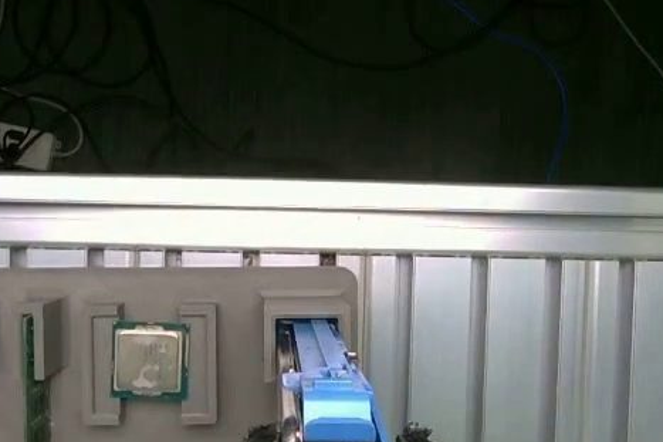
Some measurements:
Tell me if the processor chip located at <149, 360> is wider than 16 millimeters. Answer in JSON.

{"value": true}

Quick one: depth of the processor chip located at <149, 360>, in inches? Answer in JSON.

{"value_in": 10.5}

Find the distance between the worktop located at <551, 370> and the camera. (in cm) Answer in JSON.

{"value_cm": 29.3}

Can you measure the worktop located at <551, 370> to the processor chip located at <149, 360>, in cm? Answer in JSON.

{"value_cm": 20.6}

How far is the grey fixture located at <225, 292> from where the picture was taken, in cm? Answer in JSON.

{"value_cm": 27.9}

